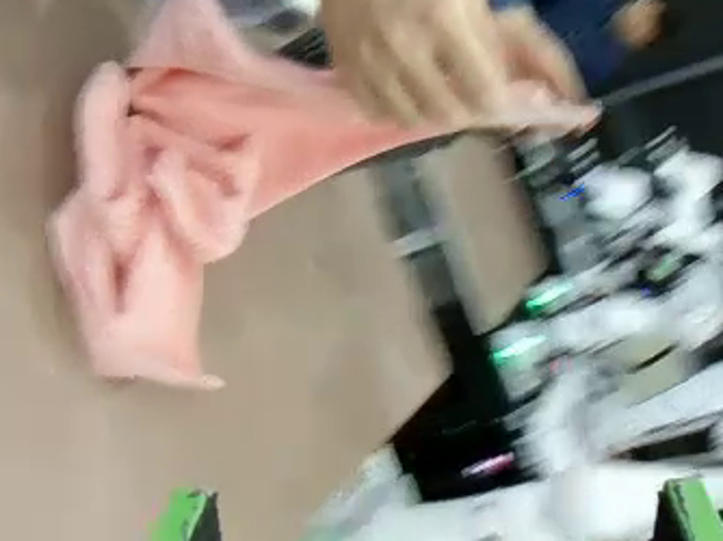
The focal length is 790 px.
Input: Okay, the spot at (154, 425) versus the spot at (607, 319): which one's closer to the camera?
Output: The spot at (154, 425), by the look of it.
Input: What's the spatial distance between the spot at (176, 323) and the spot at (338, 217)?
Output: Looks like 50.6 cm.
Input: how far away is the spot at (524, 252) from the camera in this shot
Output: The camera is 276.5 cm from the spot at (524, 252).
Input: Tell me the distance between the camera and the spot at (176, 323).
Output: Roughly 63.6 cm.
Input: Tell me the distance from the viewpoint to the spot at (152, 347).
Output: Approximately 60.8 cm.
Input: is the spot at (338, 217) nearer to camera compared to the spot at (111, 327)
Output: No.
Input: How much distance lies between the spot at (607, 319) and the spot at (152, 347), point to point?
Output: Roughly 180.5 cm.
